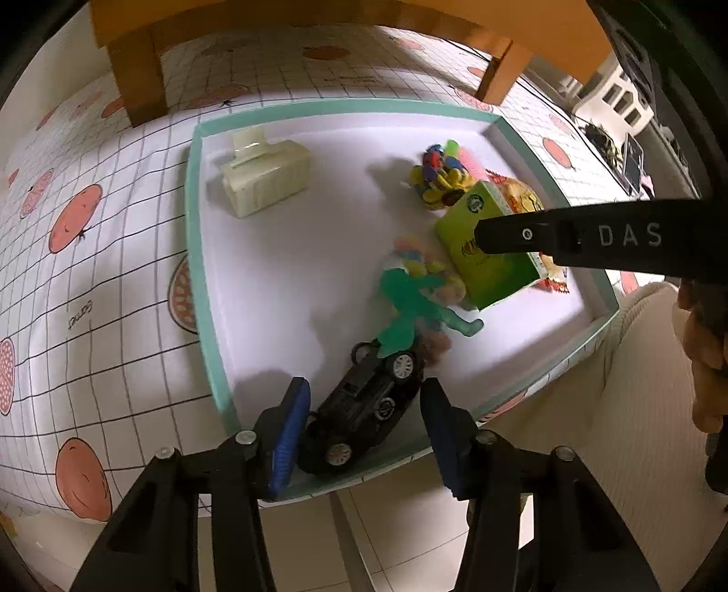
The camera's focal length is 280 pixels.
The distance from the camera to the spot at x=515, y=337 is 0.165 metres.
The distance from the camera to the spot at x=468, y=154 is 0.179 metres.
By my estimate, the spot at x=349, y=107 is 0.177 metres from the camera.
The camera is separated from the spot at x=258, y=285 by 0.143 metres.
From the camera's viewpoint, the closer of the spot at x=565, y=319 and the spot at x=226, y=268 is the spot at x=226, y=268.
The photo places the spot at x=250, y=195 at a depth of 0.138 metres.
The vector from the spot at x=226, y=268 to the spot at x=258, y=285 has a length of 0.022 metres.
